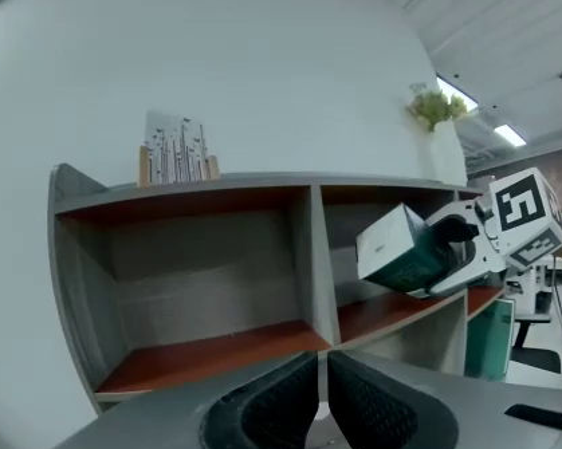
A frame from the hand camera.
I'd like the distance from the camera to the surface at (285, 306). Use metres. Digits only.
0.343
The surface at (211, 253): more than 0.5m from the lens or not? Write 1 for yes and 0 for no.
0
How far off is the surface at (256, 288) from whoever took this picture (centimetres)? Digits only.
33.6
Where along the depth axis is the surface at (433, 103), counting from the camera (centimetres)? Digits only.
43.6
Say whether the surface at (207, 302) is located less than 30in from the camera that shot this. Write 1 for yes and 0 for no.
1
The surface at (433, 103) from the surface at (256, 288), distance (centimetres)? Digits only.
65.6
